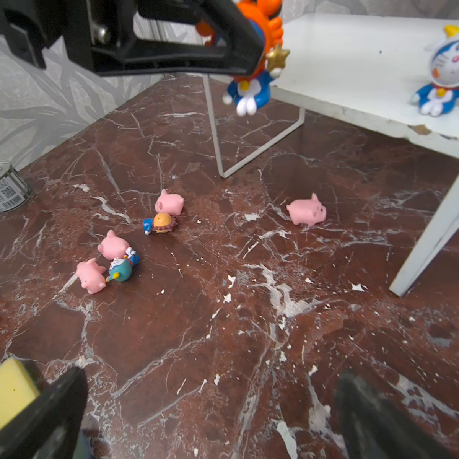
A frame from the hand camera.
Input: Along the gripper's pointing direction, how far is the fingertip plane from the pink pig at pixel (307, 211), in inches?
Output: 9.7 inches from the fingertips.
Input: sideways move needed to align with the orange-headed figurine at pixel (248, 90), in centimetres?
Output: Around 2.3 centimetres to the right.
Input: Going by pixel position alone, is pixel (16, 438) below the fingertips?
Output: Yes.
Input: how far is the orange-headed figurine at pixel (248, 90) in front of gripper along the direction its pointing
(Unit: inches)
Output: 3.5 inches ahead.
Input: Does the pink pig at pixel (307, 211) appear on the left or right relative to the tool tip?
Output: The pink pig at pixel (307, 211)? right.
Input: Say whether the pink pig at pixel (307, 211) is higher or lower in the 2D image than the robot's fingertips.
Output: The pink pig at pixel (307, 211) is higher in the 2D image.
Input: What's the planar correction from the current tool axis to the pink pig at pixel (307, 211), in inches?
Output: Shift 5.2 inches to the right and 1.6 inches down.
